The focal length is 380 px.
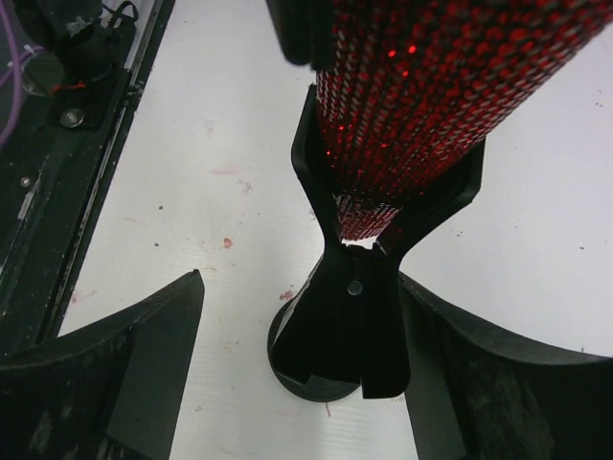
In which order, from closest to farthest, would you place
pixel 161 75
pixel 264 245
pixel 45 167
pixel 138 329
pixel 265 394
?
pixel 138 329, pixel 265 394, pixel 264 245, pixel 45 167, pixel 161 75

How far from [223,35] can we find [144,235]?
1.082ft

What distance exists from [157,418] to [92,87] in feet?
1.769

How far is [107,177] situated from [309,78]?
30.0 centimetres

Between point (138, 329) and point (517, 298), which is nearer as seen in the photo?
point (138, 329)

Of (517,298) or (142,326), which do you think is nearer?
(142,326)

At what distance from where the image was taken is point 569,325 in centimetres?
40.0

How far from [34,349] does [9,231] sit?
46.0 cm

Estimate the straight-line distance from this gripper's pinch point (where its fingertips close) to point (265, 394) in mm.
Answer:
265

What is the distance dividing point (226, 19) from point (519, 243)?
524 mm

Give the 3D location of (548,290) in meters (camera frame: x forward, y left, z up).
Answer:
(0.415, -0.267, -0.065)

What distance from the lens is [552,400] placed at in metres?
0.051

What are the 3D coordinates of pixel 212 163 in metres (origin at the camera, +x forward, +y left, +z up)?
(0.473, 0.122, 0.086)

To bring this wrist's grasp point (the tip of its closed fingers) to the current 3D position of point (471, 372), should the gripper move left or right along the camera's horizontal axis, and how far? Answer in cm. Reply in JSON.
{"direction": "right", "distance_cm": 3.8}

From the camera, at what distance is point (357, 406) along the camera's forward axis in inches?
14.44

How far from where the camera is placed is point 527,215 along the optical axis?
0.451m

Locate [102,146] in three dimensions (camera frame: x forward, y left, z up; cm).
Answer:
(48.2, 26.7, 11.1)

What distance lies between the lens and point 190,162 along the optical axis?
1.553ft

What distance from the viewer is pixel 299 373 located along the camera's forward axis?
4.14 inches

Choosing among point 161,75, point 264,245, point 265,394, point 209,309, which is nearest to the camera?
point 265,394

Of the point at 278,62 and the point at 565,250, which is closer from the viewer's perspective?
the point at 565,250

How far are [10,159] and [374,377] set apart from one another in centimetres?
55.4

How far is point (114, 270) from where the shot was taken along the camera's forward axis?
0.417m

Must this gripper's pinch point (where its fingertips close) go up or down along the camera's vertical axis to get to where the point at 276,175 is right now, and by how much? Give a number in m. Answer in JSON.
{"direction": "up", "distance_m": 0.089}

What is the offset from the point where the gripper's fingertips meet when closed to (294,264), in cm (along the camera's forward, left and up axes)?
(27.4, 1.0, -1.6)

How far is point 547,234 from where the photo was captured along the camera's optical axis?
17.38 inches

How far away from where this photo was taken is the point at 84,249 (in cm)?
42.8
